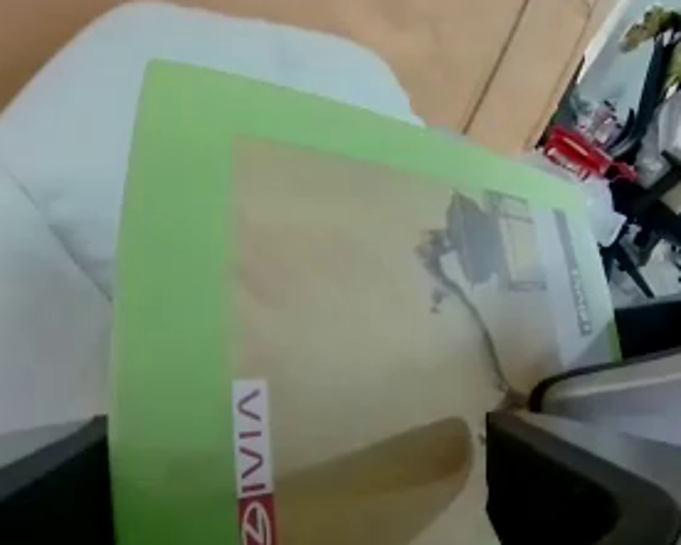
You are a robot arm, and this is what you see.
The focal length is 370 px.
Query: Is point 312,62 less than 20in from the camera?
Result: yes
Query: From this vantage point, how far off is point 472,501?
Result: 119mm
